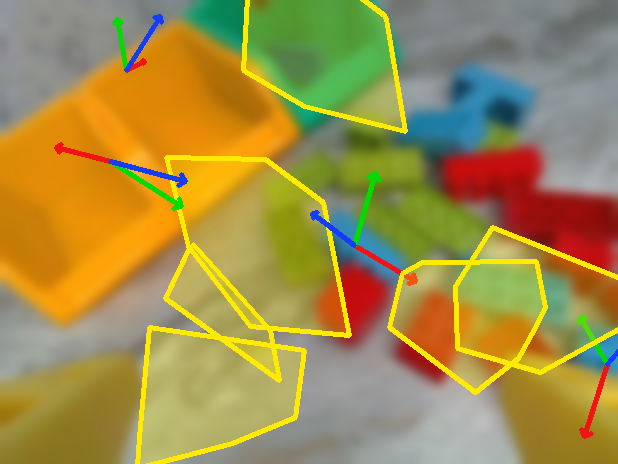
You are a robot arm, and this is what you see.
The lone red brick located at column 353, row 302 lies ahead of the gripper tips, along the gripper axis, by 12 cm.
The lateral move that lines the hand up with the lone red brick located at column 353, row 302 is 2 cm right.
